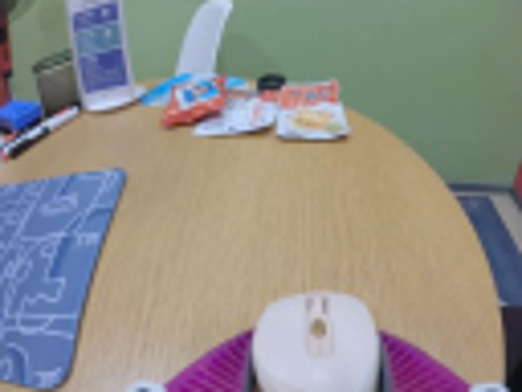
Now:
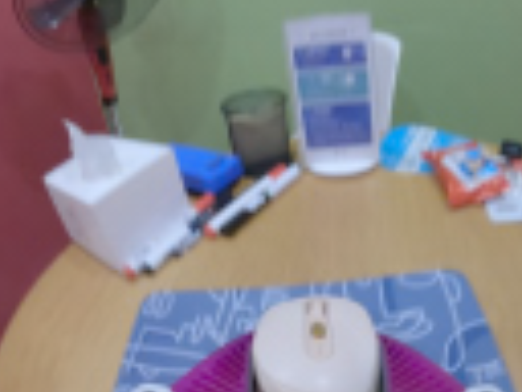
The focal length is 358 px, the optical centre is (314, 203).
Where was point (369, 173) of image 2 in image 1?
[125, 107]
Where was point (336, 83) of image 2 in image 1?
[99, 37]
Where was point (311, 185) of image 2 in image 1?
[86, 120]
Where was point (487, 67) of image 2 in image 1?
[350, 29]
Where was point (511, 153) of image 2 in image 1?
[268, 85]
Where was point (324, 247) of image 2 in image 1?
[57, 159]
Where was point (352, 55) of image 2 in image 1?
[108, 14]
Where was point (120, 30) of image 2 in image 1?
[16, 12]
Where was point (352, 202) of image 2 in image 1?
[98, 128]
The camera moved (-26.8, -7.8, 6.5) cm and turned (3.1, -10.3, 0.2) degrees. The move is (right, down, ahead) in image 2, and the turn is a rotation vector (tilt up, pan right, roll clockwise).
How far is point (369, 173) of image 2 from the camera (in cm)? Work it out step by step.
Match in image 1: (125, 107)
Lens distortion: too large to triangulate
Depth ≈ 46.7 cm
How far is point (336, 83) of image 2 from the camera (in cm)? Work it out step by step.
Match in image 1: (99, 37)
Lens distortion: too large to triangulate
Depth ≈ 41.5 cm
